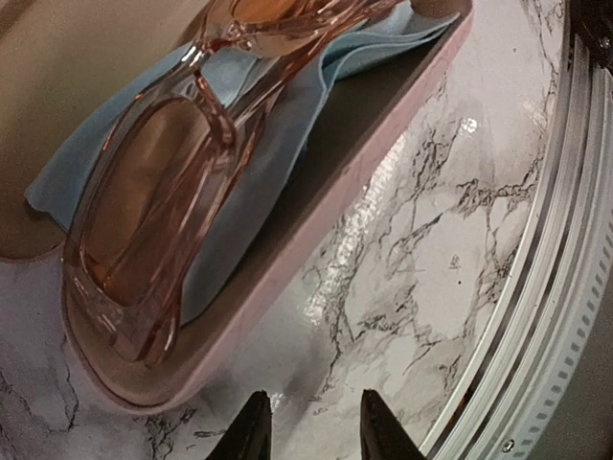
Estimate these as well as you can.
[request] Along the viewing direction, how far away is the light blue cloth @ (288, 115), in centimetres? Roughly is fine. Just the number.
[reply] 8
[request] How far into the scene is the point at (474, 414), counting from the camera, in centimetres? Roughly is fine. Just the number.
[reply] 14
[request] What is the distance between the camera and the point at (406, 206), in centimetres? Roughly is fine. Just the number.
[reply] 12
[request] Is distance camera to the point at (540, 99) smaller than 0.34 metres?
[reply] yes
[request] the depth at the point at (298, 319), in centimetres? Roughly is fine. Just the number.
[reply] 11
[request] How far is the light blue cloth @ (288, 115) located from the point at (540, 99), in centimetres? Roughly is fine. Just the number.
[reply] 15
